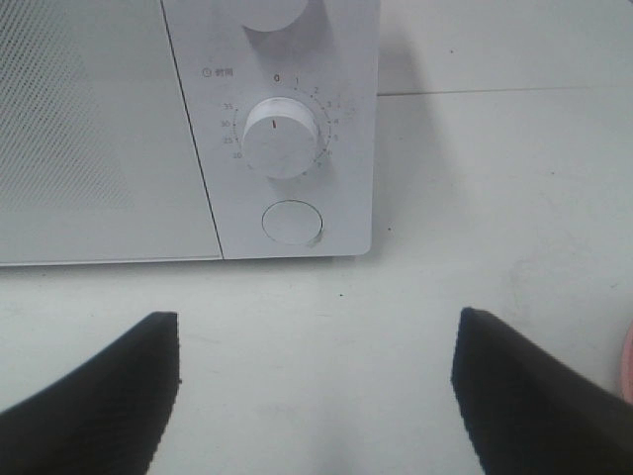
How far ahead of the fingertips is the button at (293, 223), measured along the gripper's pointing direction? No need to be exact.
About 17 cm
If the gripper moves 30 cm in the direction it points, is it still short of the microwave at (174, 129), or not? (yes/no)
No
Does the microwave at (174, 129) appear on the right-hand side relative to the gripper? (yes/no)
No
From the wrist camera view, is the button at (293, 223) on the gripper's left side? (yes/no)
Yes
